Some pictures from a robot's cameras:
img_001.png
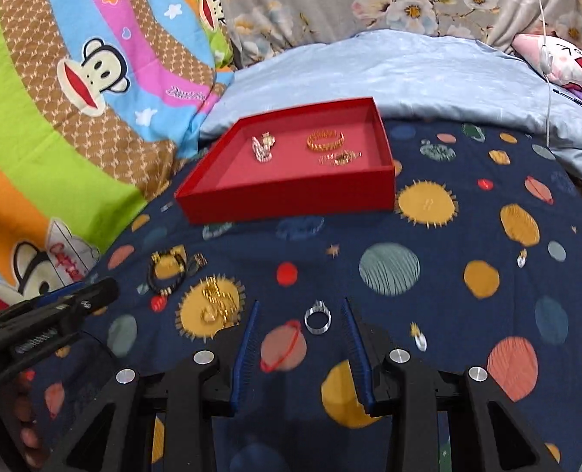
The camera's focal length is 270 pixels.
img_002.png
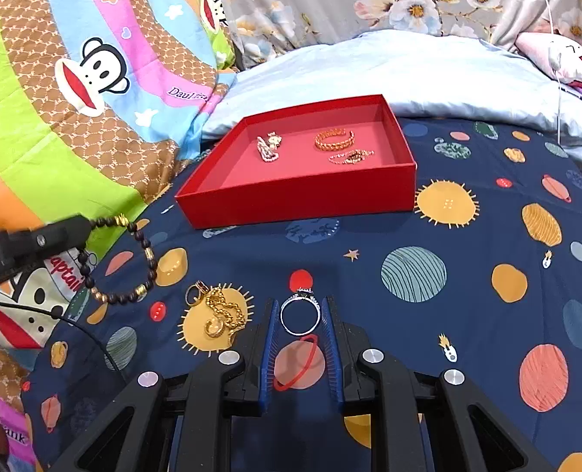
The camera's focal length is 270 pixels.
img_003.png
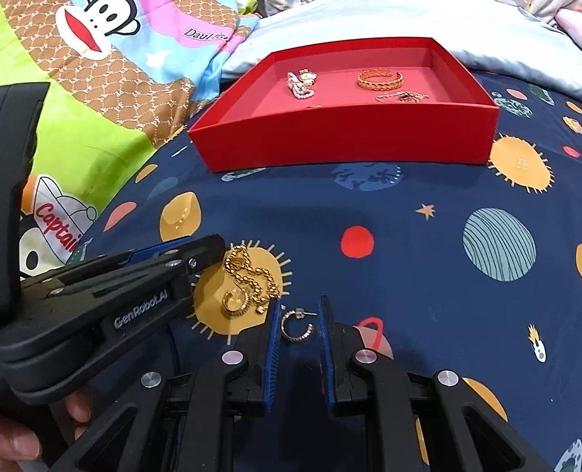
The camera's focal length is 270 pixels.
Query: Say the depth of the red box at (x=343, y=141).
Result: 17.9 centimeters.
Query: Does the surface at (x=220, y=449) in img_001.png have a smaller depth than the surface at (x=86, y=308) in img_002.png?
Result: Yes.
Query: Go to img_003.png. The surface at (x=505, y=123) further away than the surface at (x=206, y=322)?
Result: Yes.
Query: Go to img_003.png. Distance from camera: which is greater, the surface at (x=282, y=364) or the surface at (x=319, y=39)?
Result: The surface at (x=319, y=39).
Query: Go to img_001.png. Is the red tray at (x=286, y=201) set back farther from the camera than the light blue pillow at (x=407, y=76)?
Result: No.
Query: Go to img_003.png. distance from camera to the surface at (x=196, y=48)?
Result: 42.1 centimeters.
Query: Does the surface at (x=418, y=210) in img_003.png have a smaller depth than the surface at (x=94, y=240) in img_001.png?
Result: Yes.
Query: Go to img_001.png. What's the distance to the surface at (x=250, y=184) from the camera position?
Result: 25.8 centimeters.
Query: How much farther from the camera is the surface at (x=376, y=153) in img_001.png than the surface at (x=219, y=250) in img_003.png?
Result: 17.4 centimeters.
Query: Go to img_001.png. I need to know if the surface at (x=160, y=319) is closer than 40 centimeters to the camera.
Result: Yes.
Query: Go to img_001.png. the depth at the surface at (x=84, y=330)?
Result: 23.9 centimeters.
